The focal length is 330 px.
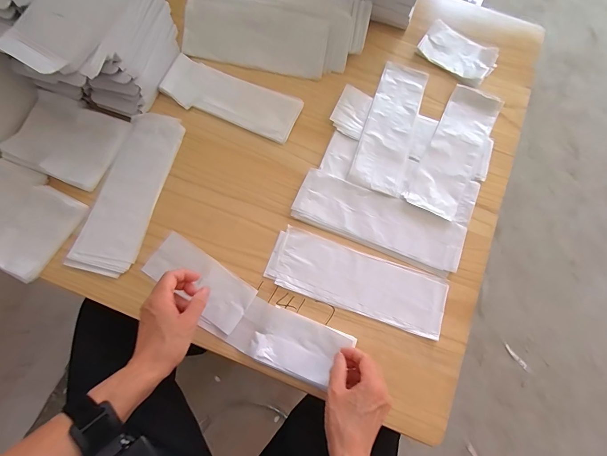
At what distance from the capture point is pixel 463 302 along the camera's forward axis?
48.7cm

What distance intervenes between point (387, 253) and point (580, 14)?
1.315 meters

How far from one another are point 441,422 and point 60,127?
69.7 centimetres

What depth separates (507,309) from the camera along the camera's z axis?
94.8 cm

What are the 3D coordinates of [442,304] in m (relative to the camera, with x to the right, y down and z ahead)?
(0.204, 0.112, 0.489)

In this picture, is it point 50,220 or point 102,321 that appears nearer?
point 50,220

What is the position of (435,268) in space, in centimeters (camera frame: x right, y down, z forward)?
(19.8, 6.0, 49.9)

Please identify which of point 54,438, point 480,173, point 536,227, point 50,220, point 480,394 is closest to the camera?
point 54,438

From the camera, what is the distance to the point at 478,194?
524 millimetres

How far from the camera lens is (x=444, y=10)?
0.631 meters

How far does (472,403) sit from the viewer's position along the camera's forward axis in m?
0.874

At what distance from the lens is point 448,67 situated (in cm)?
58.5

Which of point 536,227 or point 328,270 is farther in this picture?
point 536,227

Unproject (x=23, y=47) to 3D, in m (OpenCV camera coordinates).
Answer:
(-0.313, -0.201, 0.374)

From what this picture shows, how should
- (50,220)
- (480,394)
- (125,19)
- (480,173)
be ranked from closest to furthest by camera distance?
1. (125,19)
2. (50,220)
3. (480,173)
4. (480,394)

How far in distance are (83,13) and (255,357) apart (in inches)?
18.84

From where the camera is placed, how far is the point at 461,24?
0.630 metres

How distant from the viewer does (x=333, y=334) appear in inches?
18.23

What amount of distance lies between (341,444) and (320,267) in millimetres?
224

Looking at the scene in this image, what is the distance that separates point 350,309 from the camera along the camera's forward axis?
484 millimetres

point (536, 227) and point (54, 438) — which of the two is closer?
point (54, 438)

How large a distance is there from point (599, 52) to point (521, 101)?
3.116ft

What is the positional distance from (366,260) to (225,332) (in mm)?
227
